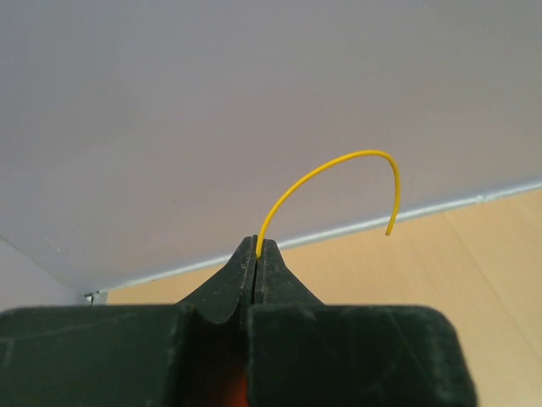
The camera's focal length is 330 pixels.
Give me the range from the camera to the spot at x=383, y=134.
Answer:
36.9 cm.
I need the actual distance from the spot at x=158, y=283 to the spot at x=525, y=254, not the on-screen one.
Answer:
49.3 cm.
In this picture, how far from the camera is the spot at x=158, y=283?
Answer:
48.8 cm.
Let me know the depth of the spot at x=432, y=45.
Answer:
30.0 cm.
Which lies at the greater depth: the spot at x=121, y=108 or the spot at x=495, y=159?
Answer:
The spot at x=495, y=159.
